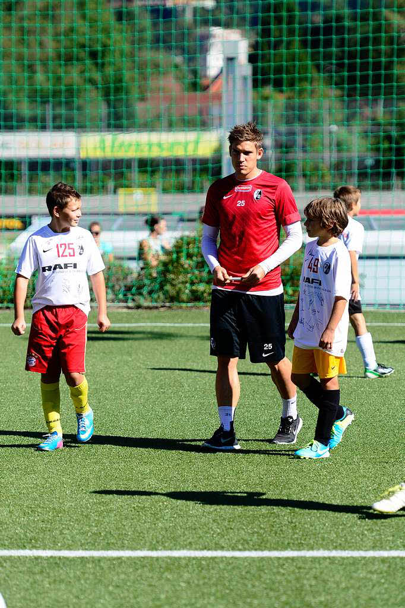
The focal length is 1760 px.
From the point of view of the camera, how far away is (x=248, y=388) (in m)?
15.4

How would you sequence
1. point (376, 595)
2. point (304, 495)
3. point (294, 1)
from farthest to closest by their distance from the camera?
point (294, 1) > point (304, 495) > point (376, 595)

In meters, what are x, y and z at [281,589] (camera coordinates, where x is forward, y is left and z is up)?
(6.76, -0.31, -1.10)

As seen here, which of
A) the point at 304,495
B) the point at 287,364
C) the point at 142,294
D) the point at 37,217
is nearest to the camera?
the point at 304,495

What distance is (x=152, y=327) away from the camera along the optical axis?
23.8m

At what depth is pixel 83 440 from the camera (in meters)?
11.6

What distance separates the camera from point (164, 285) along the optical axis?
1121 inches

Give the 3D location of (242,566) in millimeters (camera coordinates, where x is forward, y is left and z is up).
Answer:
(7207, -165, -1079)

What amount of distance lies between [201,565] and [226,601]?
69 cm

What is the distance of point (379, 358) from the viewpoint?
1862 cm

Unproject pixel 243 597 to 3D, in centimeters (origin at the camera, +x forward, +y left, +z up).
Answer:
(664, -15, -111)

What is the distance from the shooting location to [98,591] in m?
6.74

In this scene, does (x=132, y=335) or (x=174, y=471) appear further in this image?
(x=132, y=335)

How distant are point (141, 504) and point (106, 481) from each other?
0.93m

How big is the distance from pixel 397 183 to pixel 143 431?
134 ft

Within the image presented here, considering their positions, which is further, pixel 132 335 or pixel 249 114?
pixel 249 114

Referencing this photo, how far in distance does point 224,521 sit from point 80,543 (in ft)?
2.97

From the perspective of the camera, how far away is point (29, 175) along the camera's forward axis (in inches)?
2188

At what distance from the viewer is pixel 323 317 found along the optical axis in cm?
1024

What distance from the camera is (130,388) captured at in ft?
50.9

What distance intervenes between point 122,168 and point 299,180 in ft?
72.6

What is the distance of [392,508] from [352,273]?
7.58 m

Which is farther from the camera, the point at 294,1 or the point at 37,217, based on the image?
the point at 294,1
